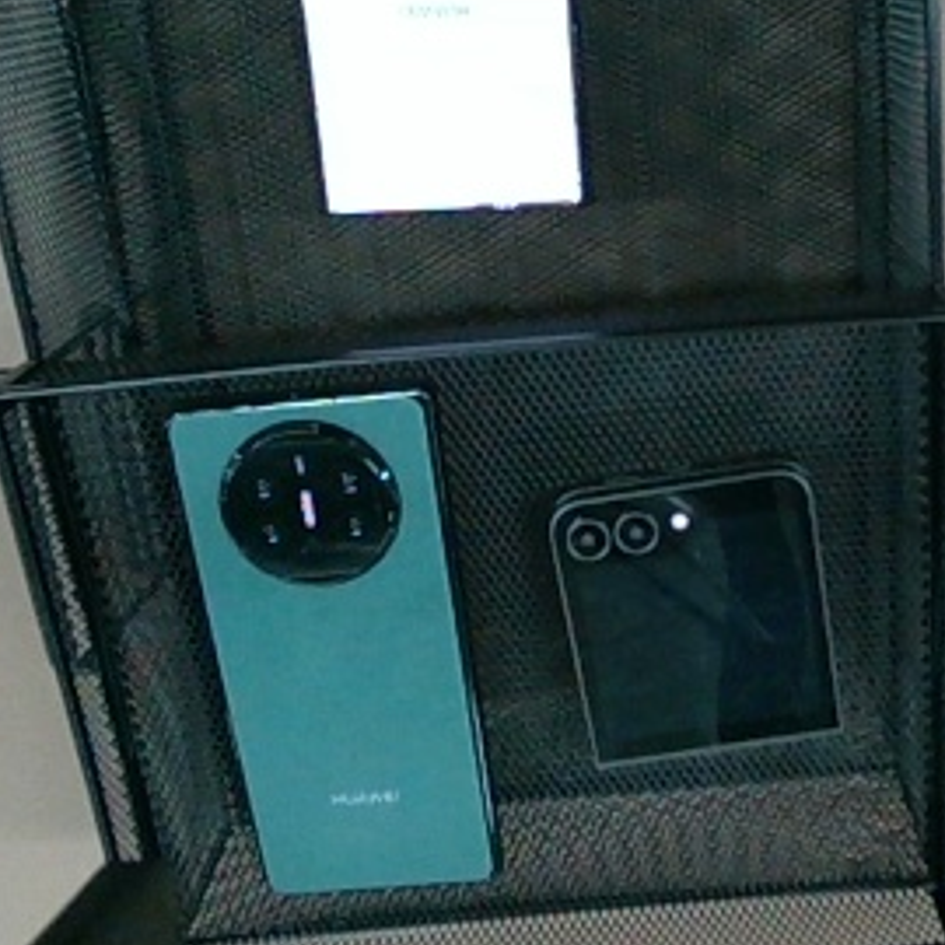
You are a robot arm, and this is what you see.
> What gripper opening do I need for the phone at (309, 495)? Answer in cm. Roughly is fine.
7 cm.
